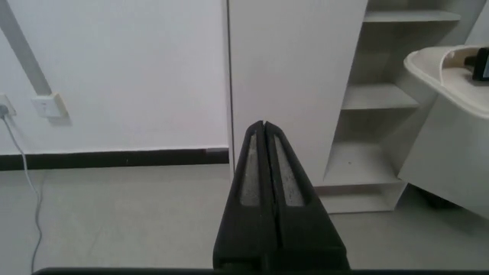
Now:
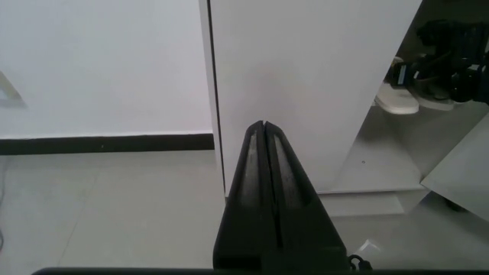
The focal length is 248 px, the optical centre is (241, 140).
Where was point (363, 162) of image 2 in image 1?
[347, 162]
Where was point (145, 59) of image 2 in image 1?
[173, 85]
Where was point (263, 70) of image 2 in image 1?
[266, 78]
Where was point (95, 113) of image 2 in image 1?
[127, 130]
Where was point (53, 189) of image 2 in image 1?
[86, 195]
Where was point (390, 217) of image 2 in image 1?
[377, 213]
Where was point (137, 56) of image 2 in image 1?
[167, 83]
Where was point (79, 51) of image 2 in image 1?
[124, 79]
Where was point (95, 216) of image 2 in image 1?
[122, 216]
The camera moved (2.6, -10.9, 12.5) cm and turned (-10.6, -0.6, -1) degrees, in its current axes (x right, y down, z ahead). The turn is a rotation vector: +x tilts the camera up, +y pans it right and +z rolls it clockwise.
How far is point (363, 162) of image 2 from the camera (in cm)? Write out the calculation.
In image 1: (347, 162)
Lens distortion: small
Corrected for the turn = (347, 162) rotated by (10.6, 0.6, 1) degrees = (350, 118)
Parallax in y = 118 - 162 = -44 px
Pixels from centre = 118 - 140 = -22 px
Depth = (focal length · move down - pixels from centre · move ahead) / parallax = (248 · (-10.9) - (-22) · 12.5) / (-44) = (-2703.2 - (-275)) / (-44) = -2428.2 / (-44) = 55.2 cm
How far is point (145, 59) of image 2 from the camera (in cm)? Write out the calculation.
In image 1: (173, 85)
Lens distortion: small
Corrected for the turn = (173, 85) rotated by (10.6, 0.6, 1) degrees = (173, 33)
Parallax in x = 173 - 145 = 28 px
Pixels from centre = 173 - 241 = -68 px
Depth = (focal length · move right - pixels from centre · move ahead) / parallax = (248 · 2.6 - (-68) · 12.5) / 28 = (644.8 - (-850)) / 28 = 1494.8 / 28 = 53.4 cm
